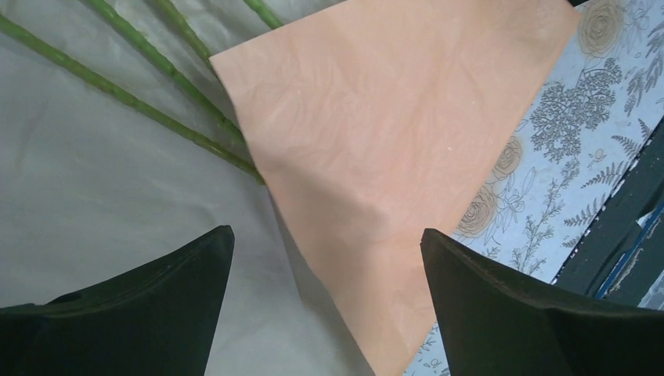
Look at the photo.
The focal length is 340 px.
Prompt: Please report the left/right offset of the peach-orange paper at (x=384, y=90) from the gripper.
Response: 2.8 cm to the right

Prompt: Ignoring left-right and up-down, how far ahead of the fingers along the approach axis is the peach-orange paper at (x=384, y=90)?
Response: 7.2 cm

